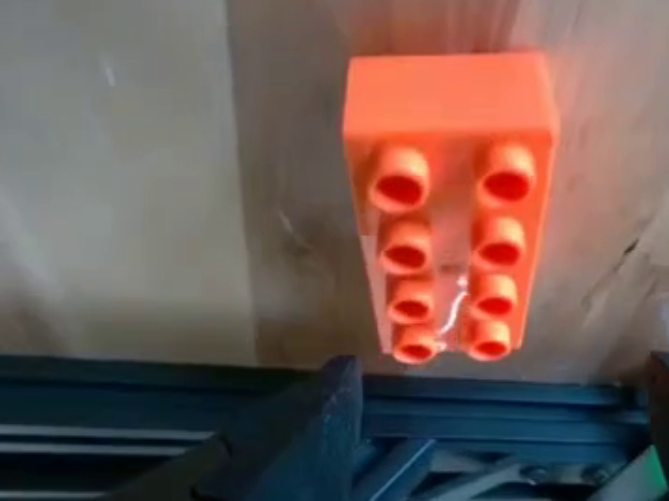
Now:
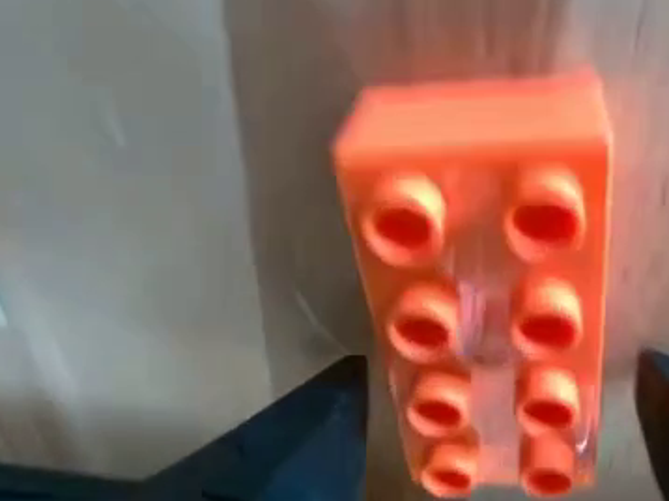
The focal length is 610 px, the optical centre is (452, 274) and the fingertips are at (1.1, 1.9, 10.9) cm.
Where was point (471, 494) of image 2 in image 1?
[430, 360]
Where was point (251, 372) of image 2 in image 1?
[228, 267]
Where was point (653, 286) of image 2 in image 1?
[569, 198]
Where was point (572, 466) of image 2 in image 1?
[508, 338]
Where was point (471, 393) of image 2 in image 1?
[435, 291]
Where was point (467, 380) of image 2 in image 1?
[432, 283]
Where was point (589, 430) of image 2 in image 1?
[523, 315]
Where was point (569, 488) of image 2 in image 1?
[503, 352]
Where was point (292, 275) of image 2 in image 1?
[272, 196]
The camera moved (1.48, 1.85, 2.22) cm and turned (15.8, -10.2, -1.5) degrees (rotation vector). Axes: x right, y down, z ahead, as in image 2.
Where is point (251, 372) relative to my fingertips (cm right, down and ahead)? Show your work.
Same point in image 1: (228, 267)
Lens distortion: small
With the camera's turn undone = (228, 267) rotated by (-15.8, 10.2, 1.5) degrees = (338, 431)
Shift in x = 338 − 251 = 87 px
Pixels from centre = 338 − 452 = -114 px
Depth = (focal length × move right − pixels from centre × move ahead) / shift = (610 × 1.48 − (-114) × 2.22) / 87 = (902.8 − (-253.08)) / 87 = 1155.88 / 87 = 13.3 cm
Right of the camera = (x − centre x) × depth / focal length = (251 − 452) × 13.3 / 610 = -4.4 cm
Down from the camera = (y − centre y) × depth / focal length = (372 − 274) × 13.3 / 610 = 2.1 cm
Offset = (right, down, depth) − fingertips = (-4.4, 2.1, 13.3) − (1.1, 1.9, 10.9) = (-5.5, 0.2, 2.4) cm
Would closing now pinch that exact spot? no
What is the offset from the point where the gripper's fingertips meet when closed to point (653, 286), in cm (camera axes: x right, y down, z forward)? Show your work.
Same point in image 1: (569, 198)
Lens distortion: small
With the camera's turn undone = (569, 198) rotated by (-15.8, 10.2, 1.5) degrees = (688, 373)
Shift in y = 373 − 286 = 87 px
Pixels from centre = 373 − 274 = 99 px
Depth = (focal length × move down − pixels from centre × move ahead) / shift = (610 × 1.85 − 99 × 2.22) / 87 = (1128.5 − 219.78) / 87 = 908.72 / 87 = 10.4 cm
Right of the camera = (x − centre x) × depth / focal length = (653 − 452) × 10.4 / 610 = 3.4 cm
Down from the camera = (y − centre y) × depth / focal length = (286 − 274) × 10.4 / 610 = 0.2 cm
Offset = (right, down, depth) − fingertips = (3.4, 0.2, 10.4) − (1.1, 1.9, 10.9) = (2.3, -1.7, -0.5) cm
Would closing now pinch that exact spot? maybe
